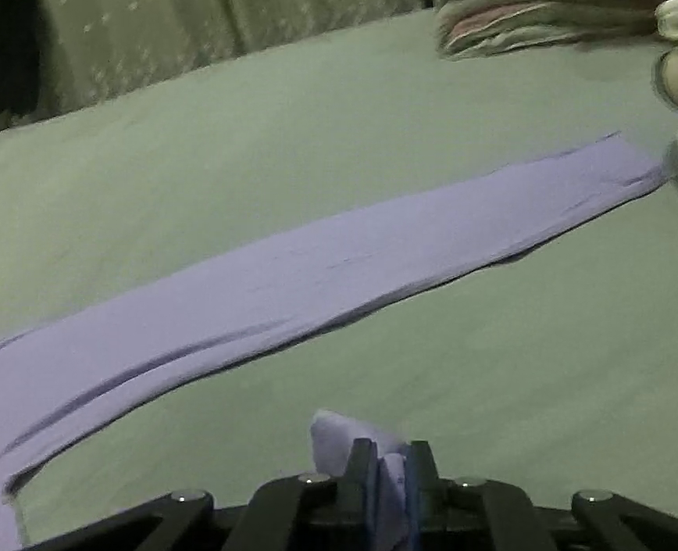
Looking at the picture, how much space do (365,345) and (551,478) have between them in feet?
0.432

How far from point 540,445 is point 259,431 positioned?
5.35 inches

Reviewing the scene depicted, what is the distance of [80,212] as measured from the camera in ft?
2.208

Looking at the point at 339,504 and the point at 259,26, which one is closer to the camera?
the point at 339,504

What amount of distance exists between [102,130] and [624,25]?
97.5 cm

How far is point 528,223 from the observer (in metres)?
0.371

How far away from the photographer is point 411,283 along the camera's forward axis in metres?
0.348

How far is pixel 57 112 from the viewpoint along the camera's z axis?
7.830 feet

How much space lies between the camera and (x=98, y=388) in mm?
340

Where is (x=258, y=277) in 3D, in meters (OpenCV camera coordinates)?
(-0.056, 0.001, 0.405)

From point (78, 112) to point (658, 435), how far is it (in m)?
1.576

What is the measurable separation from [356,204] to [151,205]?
0.260m

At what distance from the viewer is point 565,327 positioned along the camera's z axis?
282 mm

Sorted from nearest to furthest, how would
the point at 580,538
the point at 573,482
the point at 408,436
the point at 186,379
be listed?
the point at 580,538 → the point at 573,482 → the point at 408,436 → the point at 186,379

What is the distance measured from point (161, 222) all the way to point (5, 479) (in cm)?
31.8

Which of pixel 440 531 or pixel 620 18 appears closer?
pixel 440 531

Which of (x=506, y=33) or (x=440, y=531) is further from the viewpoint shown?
(x=506, y=33)

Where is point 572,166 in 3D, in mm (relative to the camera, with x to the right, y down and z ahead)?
(179, -87, 418)

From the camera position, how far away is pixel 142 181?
0.694 metres

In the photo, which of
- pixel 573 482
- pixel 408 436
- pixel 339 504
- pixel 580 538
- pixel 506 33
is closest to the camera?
pixel 580 538

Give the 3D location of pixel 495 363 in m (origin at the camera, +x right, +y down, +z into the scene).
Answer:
(0.077, 0.043, 0.276)

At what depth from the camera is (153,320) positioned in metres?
0.395

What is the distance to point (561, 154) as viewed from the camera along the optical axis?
1.441 ft
